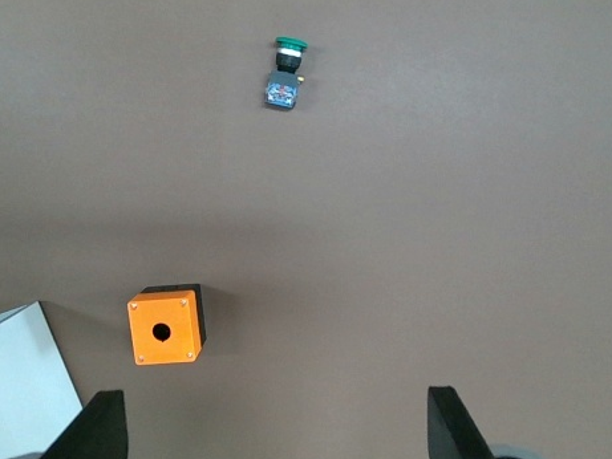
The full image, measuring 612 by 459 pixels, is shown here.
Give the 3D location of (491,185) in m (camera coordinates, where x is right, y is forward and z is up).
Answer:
(0.228, 0.625, 0.055)

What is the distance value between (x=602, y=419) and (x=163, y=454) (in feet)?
1.92

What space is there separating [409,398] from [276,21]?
50.4 centimetres

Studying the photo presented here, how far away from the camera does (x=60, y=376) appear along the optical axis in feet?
2.18

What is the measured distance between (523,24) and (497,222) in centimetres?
23.7

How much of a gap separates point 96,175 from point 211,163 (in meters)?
0.15

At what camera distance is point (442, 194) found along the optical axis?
0.63 metres

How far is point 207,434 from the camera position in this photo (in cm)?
69.9

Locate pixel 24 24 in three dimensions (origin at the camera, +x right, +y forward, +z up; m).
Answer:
(-0.339, 0.609, 0.248)

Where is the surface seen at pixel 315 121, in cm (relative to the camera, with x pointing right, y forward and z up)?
(1.1, 61.9, 13.1)

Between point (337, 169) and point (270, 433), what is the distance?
0.36 m

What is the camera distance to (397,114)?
0.61 meters

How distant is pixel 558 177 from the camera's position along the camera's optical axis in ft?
2.04

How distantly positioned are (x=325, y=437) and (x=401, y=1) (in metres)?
0.56

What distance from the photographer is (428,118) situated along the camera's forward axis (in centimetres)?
61.4

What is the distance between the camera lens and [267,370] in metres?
0.68

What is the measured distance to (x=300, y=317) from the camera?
664 mm

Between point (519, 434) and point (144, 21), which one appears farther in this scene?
point (519, 434)

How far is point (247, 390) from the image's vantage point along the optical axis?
685 millimetres

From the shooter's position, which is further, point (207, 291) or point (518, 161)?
point (207, 291)
